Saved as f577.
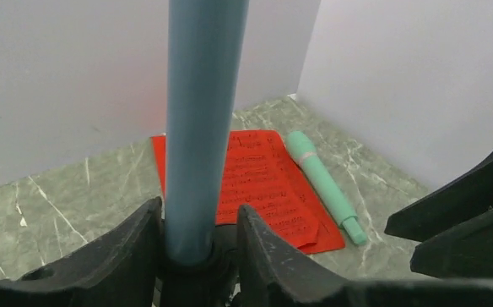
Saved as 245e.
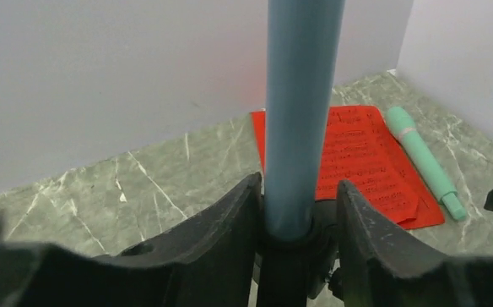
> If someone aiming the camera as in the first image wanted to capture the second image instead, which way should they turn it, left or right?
Left
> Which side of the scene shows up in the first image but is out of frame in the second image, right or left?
Right
